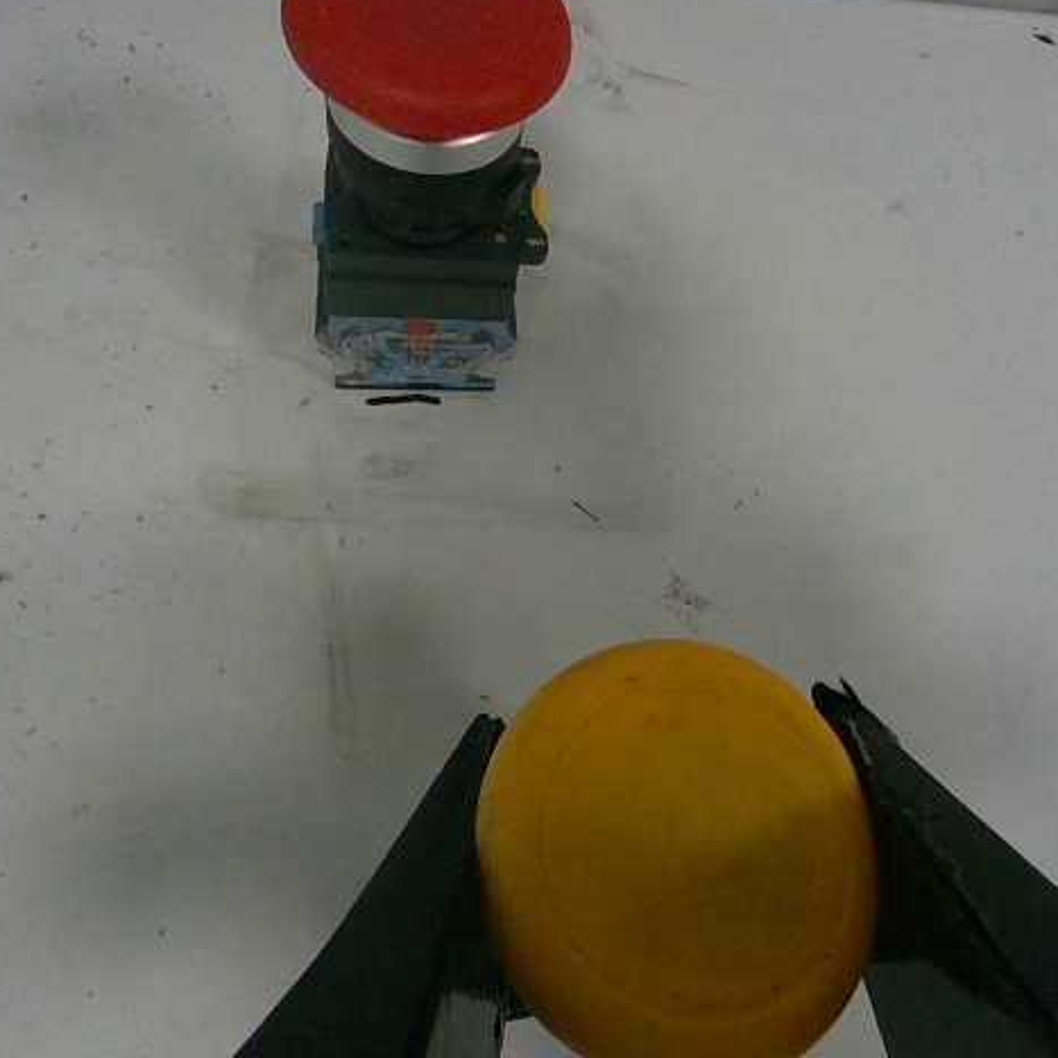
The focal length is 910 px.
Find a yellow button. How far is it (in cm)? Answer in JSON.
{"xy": [676, 848], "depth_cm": 7.7}
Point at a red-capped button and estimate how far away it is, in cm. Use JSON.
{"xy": [445, 55], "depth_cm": 11.8}
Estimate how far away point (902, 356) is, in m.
0.208
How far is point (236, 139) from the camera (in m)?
0.197
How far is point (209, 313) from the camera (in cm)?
18.1
